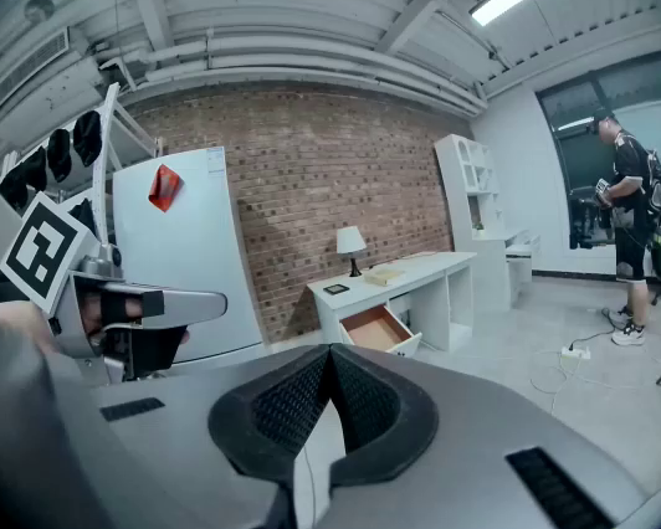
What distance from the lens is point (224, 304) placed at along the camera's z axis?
0.163 m

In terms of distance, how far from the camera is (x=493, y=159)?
1895 mm

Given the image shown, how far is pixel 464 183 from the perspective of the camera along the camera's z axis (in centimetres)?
160.5

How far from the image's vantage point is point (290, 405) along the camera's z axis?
0.074m

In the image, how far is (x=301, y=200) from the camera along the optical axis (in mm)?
1369

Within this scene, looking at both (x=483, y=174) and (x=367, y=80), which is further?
(x=483, y=174)

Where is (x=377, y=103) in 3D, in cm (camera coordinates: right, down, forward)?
(48.0, -166.6, 153.2)

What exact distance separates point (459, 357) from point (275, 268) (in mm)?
1527

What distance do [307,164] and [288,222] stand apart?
49.7 cm

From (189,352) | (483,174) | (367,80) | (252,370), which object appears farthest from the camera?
(483,174)

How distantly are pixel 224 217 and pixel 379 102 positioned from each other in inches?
78.18

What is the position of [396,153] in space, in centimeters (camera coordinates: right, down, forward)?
(66.9, -111.5, 164.3)

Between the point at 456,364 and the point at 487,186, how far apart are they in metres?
2.099

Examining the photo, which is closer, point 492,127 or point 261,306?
point 261,306

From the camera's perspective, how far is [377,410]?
0.068m

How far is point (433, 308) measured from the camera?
135.4 cm

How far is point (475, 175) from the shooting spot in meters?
1.633

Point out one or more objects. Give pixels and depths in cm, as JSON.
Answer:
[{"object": "drawer", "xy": [378, 328], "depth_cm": 104.5}]
